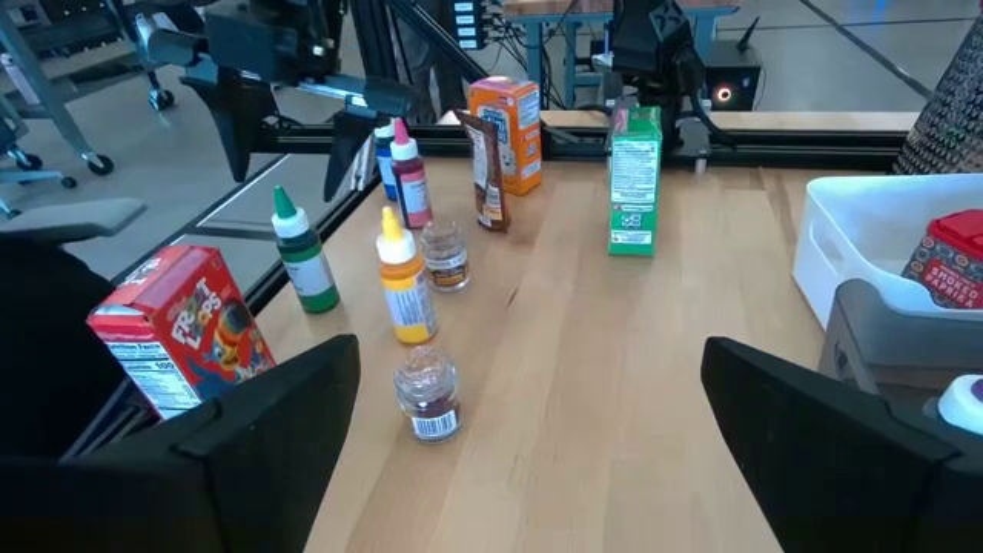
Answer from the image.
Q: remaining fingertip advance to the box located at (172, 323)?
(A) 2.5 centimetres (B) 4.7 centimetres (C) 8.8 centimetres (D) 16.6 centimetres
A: (D) 16.6 centimetres
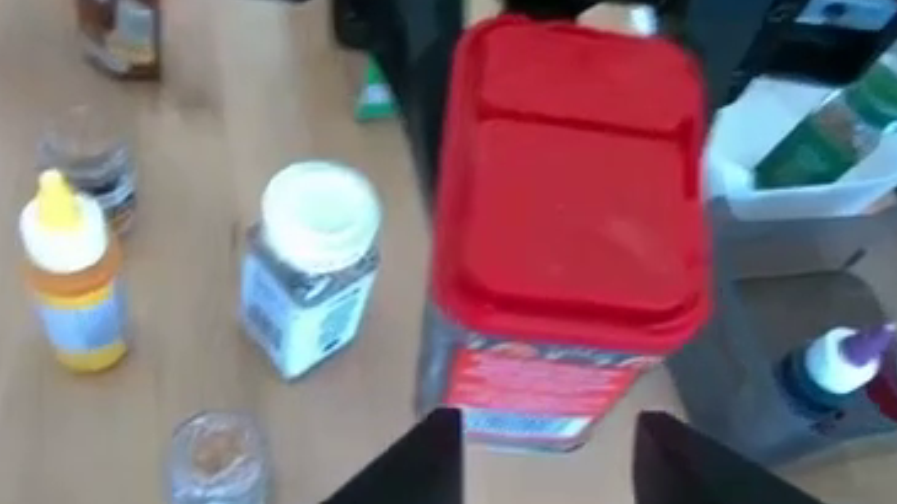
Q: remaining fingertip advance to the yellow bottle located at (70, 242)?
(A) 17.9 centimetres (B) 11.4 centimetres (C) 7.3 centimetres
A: (A) 17.9 centimetres
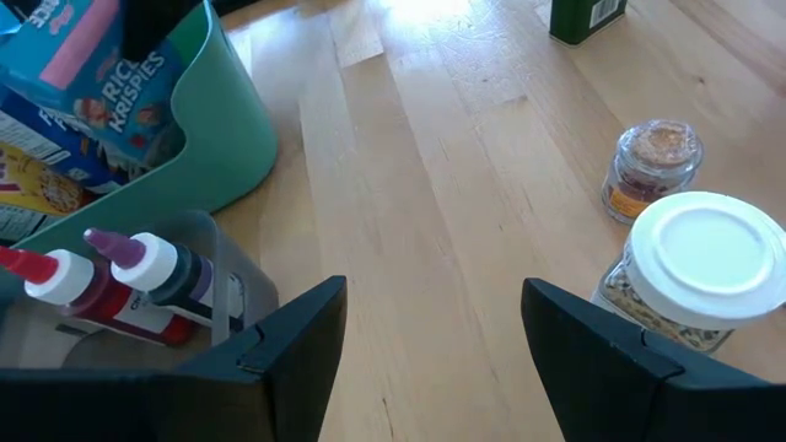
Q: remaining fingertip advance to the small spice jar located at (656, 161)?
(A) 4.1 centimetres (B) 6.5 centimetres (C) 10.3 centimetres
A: (C) 10.3 centimetres
